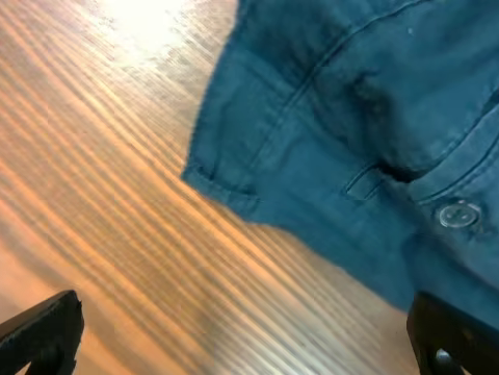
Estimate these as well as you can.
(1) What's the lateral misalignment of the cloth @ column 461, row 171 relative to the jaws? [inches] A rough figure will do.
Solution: Right: 4 in
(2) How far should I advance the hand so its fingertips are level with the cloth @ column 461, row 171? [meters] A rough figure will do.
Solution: 0.07 m
